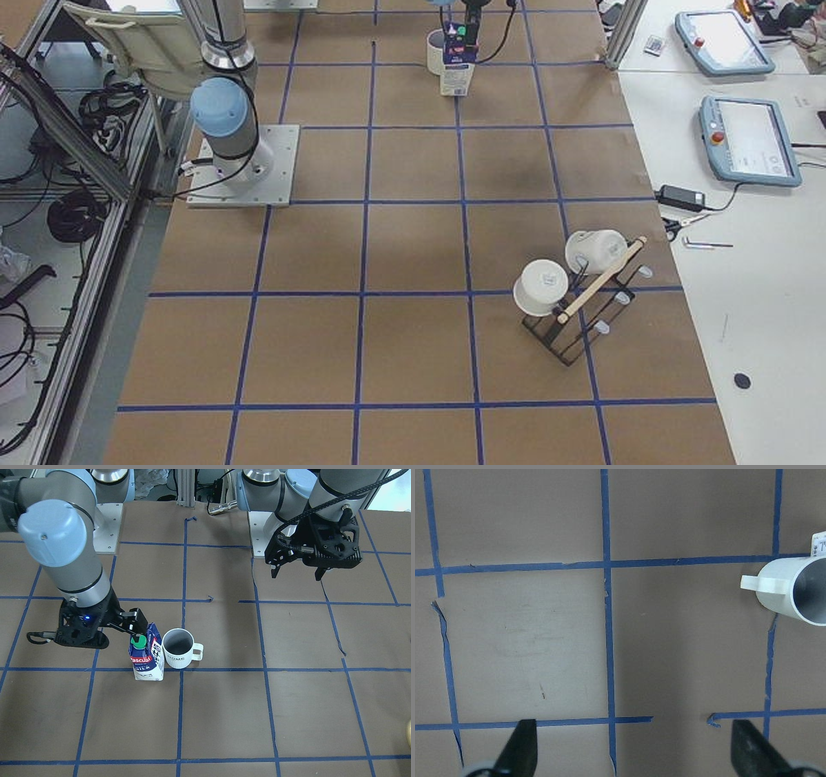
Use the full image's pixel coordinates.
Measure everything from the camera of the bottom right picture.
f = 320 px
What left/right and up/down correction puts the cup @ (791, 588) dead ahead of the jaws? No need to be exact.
I'd say 8 inches right and 3 inches up.
